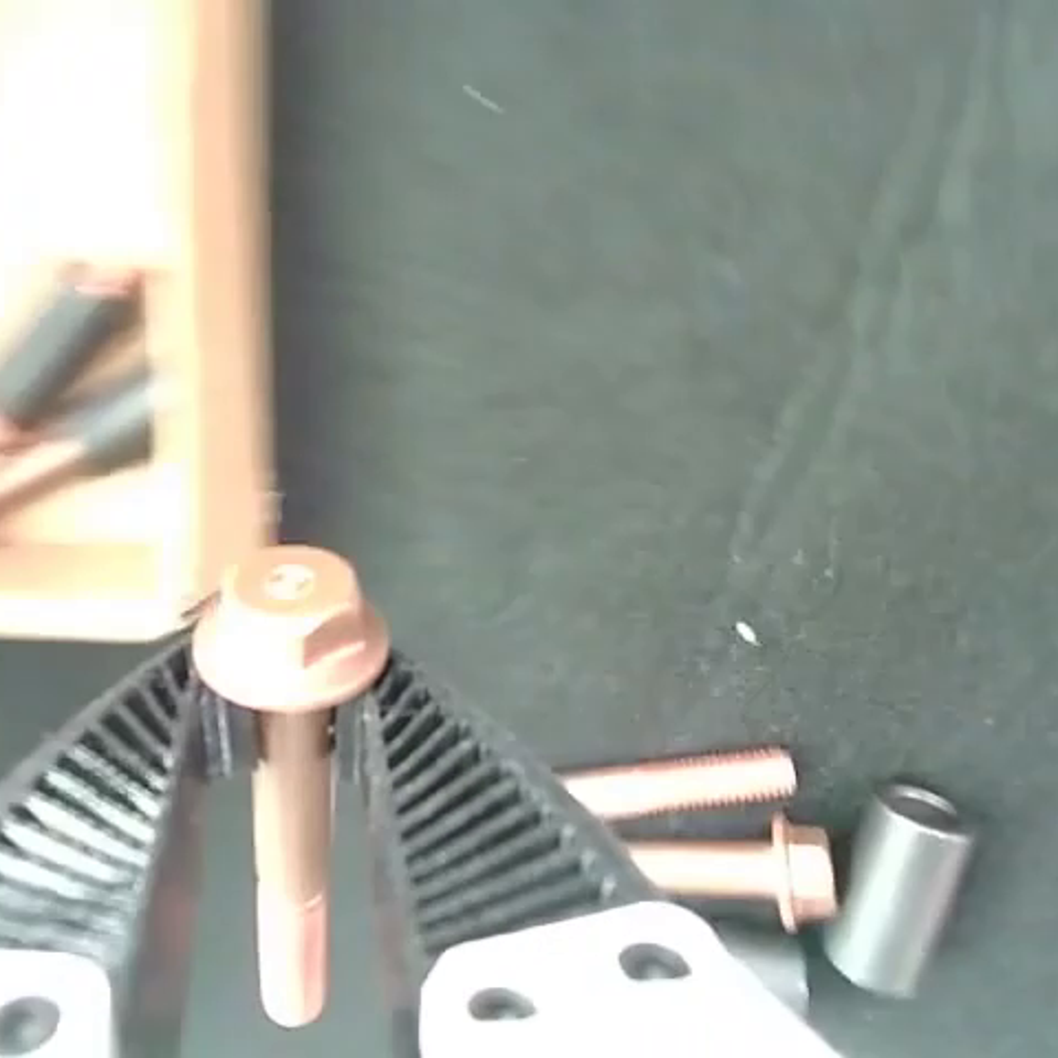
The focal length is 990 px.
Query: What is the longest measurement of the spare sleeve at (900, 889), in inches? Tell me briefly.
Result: Roughly 1.6 in.
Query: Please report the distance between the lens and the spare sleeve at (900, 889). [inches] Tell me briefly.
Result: Estimated at 7.6 in.
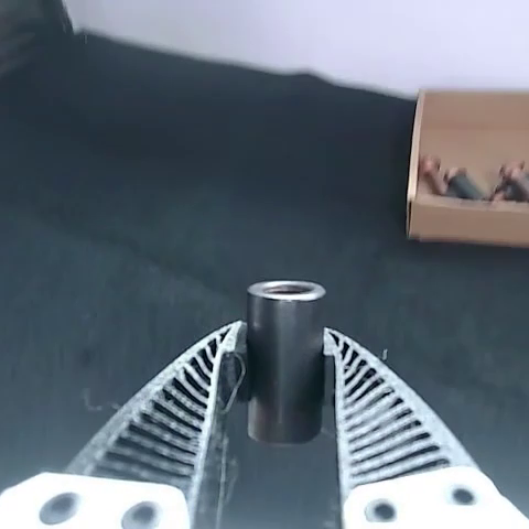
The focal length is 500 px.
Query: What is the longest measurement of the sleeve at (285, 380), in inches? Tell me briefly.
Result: Roughly 1.6 in.
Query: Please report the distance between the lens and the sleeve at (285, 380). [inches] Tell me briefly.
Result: Estimated at 4.7 in.
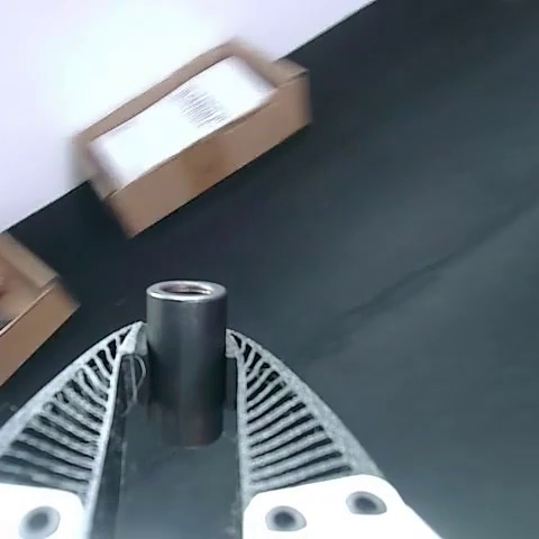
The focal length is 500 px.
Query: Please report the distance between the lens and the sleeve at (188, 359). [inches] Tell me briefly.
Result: Estimated at 4.7 in.
